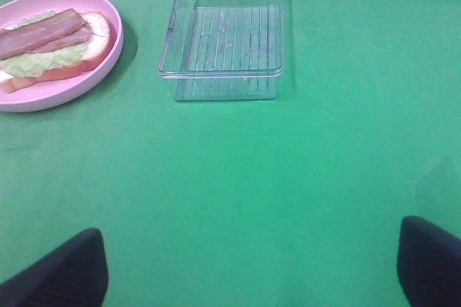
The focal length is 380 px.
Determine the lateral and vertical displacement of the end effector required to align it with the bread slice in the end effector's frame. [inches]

Slide 7 inches to the left and 1 inch up.

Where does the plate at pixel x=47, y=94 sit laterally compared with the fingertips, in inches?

My estimate is 9 inches to the left.

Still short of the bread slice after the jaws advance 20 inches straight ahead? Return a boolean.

false

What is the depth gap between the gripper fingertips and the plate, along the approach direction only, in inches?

I'd say 14 inches.

